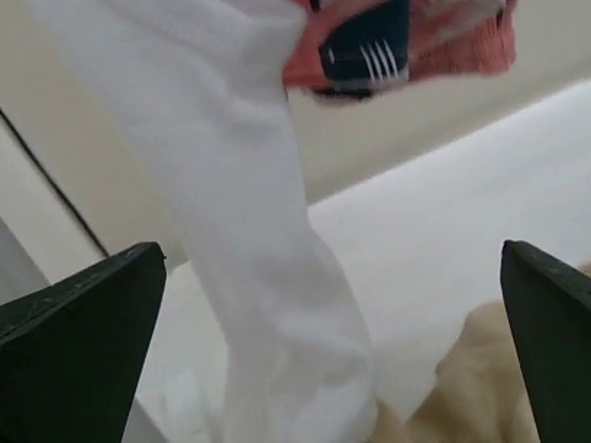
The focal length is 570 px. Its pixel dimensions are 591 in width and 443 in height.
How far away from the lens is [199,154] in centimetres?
17.6

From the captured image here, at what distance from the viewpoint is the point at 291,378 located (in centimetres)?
20.5

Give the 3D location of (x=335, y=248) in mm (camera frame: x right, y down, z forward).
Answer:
(42, 27, 589)

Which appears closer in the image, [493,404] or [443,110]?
[493,404]

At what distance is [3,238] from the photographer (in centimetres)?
27.0

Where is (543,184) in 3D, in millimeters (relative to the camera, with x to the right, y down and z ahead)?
(235, -35, 515)

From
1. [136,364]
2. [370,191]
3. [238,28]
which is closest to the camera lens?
[136,364]

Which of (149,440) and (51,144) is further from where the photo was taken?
(51,144)

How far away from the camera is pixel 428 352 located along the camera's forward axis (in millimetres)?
416

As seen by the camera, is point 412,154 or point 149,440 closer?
point 149,440

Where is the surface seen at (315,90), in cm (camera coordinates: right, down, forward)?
(0.8, -5.0, 21.3)

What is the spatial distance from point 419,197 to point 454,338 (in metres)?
0.212

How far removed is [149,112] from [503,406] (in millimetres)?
227

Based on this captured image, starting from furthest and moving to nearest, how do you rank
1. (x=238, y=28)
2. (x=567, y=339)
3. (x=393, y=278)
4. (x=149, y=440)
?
(x=393, y=278)
(x=149, y=440)
(x=238, y=28)
(x=567, y=339)

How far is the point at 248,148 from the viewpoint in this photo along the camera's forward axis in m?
0.178

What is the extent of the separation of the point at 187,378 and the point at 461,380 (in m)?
0.290

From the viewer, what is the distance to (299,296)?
196 mm

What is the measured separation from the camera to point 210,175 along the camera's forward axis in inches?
6.97

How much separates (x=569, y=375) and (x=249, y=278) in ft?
0.352

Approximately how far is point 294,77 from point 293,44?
0.031 metres

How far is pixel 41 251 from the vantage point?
65.5 centimetres

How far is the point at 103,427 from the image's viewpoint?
122 mm

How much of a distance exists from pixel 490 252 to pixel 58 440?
0.424m
